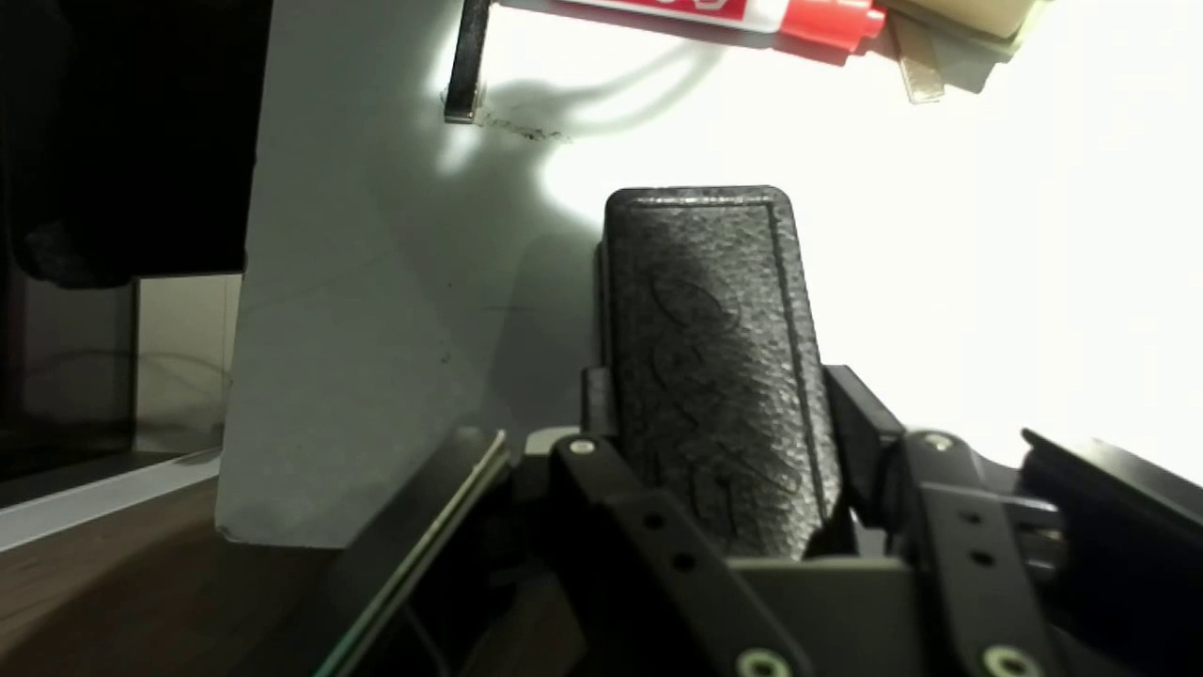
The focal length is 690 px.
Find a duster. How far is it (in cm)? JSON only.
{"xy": [701, 309], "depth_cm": 16.2}
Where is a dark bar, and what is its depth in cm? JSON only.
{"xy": [467, 70], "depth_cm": 22.4}
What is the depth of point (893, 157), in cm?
20.4
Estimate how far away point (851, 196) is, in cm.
20.4
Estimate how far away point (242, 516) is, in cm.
21.1
